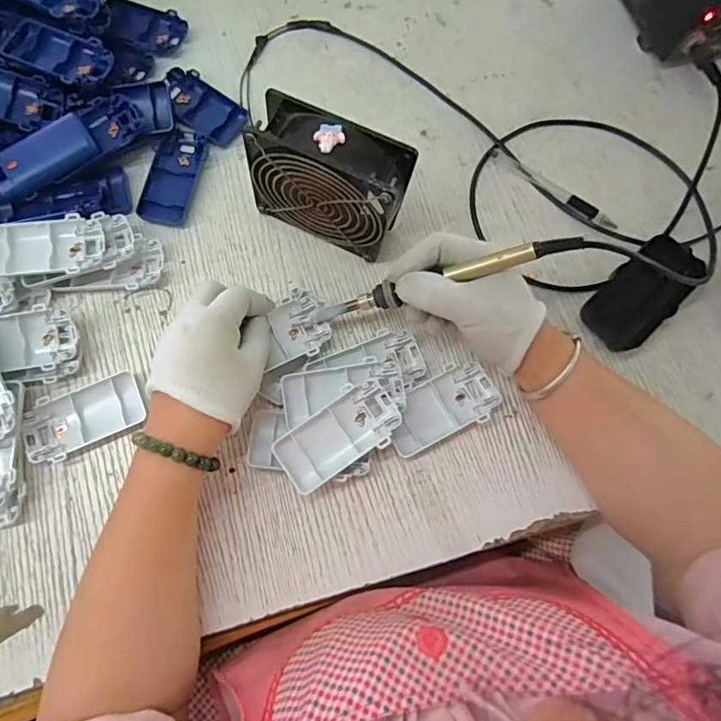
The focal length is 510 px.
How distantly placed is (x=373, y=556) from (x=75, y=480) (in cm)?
24.2

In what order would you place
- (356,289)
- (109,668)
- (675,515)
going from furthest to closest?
(356,289), (675,515), (109,668)

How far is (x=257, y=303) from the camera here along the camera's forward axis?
376 millimetres

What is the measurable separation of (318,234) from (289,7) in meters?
0.26

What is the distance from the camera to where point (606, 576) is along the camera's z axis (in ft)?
1.61

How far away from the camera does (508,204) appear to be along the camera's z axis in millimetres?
474

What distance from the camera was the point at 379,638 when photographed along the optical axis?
318 millimetres

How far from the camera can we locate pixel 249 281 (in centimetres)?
43.6

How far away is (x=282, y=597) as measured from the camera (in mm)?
392

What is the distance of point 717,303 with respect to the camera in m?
0.46

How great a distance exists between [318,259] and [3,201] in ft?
0.92

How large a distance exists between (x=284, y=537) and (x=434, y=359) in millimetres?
187

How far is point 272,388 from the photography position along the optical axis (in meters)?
0.41

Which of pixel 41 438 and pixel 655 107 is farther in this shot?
pixel 655 107

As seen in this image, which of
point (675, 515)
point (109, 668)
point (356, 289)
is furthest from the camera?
point (356, 289)

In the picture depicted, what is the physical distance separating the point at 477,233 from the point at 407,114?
0.448 ft

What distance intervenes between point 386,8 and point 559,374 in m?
0.41

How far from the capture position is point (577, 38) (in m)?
0.51

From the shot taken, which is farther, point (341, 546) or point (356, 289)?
point (356, 289)

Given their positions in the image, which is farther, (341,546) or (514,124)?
(514,124)

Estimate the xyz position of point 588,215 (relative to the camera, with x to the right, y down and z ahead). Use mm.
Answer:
(201, -132, 472)

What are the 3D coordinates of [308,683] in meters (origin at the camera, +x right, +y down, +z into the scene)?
(-0.031, 0.179, 0.297)

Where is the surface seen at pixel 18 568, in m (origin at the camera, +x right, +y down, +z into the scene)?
(-0.262, 0.158, 0.373)
